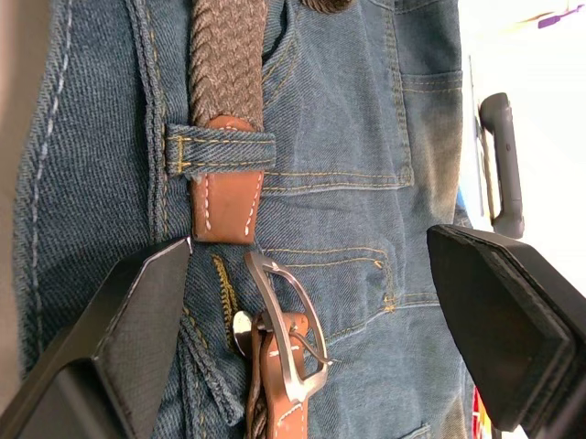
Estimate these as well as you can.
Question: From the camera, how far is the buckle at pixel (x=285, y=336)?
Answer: Along the camera's viewing axis, the buckle at pixel (x=285, y=336) is 101 mm out.

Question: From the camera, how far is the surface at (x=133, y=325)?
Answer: Along the camera's viewing axis, the surface at (x=133, y=325) is 66 mm out.

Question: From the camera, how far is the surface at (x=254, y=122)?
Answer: Along the camera's viewing axis, the surface at (x=254, y=122) is 118 mm out.

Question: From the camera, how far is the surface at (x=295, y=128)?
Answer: Along the camera's viewing axis, the surface at (x=295, y=128) is 148 mm out.

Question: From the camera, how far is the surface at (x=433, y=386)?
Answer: Along the camera's viewing axis, the surface at (x=433, y=386) is 236 mm out.

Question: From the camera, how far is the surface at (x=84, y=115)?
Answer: Along the camera's viewing axis, the surface at (x=84, y=115) is 86 mm out.

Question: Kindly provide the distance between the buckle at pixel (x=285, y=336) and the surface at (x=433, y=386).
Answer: Measured in 3D, the distance from the buckle at pixel (x=285, y=336) to the surface at (x=433, y=386) is 183 mm.

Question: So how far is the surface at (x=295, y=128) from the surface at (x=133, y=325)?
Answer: The distance separating the surface at (x=295, y=128) and the surface at (x=133, y=325) is roughly 104 mm.

